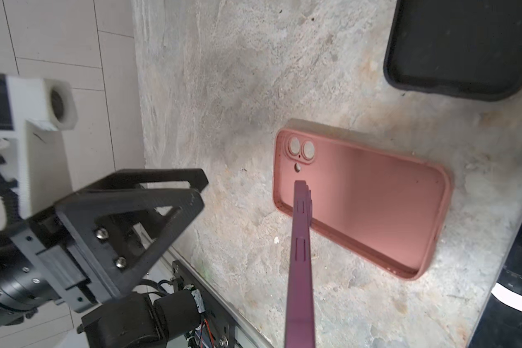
Input: Does the salmon-pink phone case measure less than 4.7cm from side to side?
Output: nope
Input: The salmon-pink phone case — depth?
Output: 20cm
